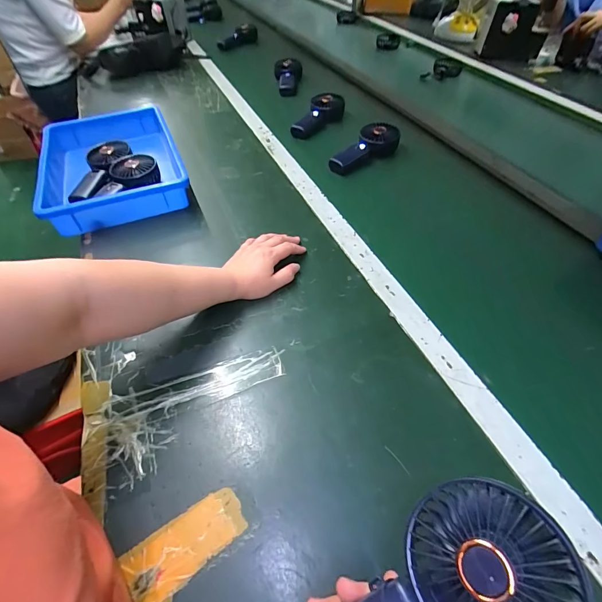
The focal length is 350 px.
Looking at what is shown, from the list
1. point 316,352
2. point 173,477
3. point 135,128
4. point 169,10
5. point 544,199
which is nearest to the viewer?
point 173,477

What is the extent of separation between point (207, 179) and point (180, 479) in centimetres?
59.6

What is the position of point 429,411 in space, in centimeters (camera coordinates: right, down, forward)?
(14.3, 12.3, 38.7)

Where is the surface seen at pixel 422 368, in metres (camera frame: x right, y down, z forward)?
(0.148, 0.083, 0.424)

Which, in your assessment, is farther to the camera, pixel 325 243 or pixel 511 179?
pixel 511 179

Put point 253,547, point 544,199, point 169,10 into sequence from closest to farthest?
1. point 253,547
2. point 544,199
3. point 169,10

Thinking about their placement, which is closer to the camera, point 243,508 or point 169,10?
point 243,508

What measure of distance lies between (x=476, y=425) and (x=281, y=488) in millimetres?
216

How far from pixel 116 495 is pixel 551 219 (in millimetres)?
865

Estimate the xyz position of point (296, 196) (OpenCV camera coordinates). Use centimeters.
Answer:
(-0.8, -20.3, 67.5)

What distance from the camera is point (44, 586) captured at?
17.4cm

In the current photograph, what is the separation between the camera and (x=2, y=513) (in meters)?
0.176

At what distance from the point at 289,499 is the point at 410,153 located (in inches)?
31.07

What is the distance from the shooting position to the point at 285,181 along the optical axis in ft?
2.347

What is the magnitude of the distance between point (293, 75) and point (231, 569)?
3.840 ft

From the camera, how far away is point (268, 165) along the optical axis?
30.23 inches

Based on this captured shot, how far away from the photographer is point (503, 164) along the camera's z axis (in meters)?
0.725

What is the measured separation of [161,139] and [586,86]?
4.591 ft

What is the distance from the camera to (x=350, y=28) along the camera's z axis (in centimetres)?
171.7

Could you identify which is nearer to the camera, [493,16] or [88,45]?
[493,16]

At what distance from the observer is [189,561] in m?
0.301

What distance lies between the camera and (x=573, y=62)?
1.118m

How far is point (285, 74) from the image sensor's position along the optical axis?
106.4cm
